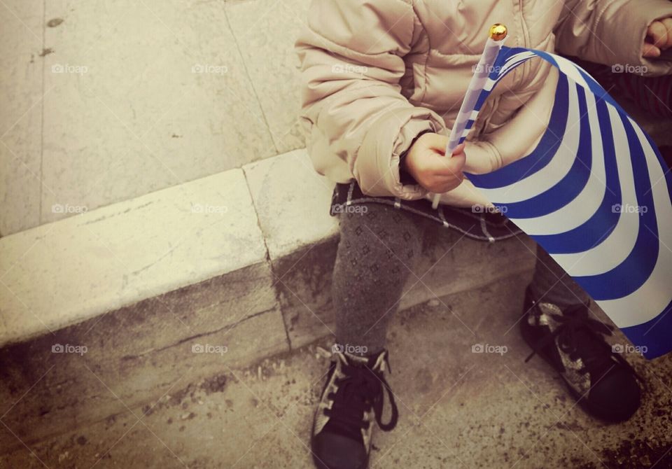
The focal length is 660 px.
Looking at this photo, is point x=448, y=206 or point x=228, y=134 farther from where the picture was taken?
Point x=228, y=134.
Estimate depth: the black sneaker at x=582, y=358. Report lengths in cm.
58.6 centimetres.
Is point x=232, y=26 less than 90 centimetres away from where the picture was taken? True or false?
True.
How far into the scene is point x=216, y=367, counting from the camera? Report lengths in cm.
61.1 centimetres.
